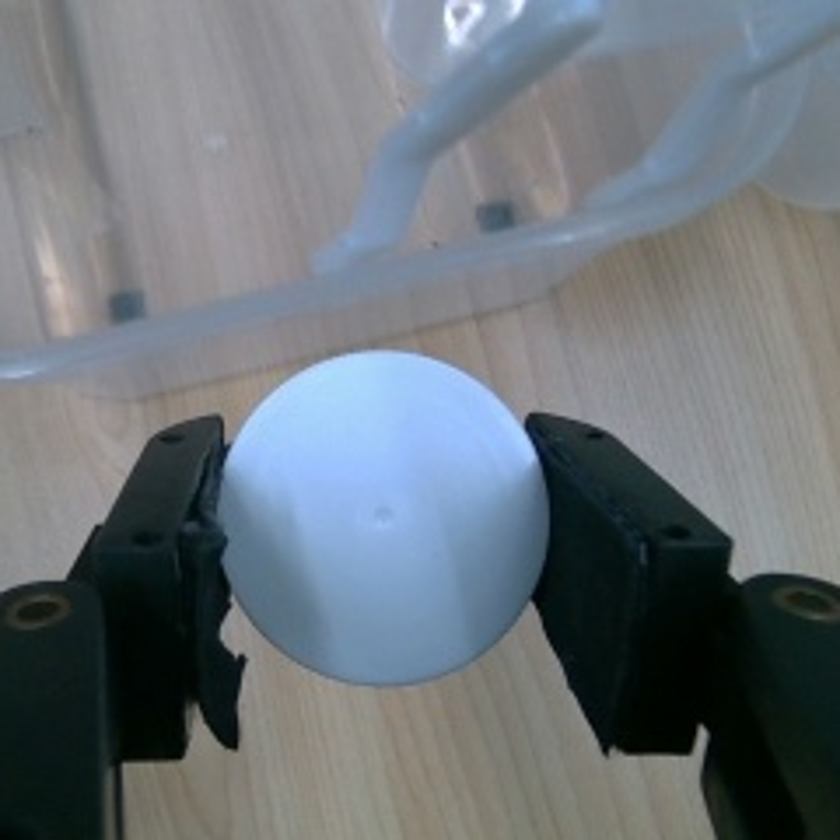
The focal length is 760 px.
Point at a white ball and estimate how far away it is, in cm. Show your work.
Location: (386, 498)
Opposite edges: (385, 351), (385, 684)
Span in the image = 684 - 351 = 333 px
True span: about 3.9 cm
Distance from the camera = focal length * true span / span in the image = 760 * 3.9 / 333 = 8.9 cm
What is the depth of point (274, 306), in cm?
14.3
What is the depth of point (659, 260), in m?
0.24
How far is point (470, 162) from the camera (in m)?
0.24
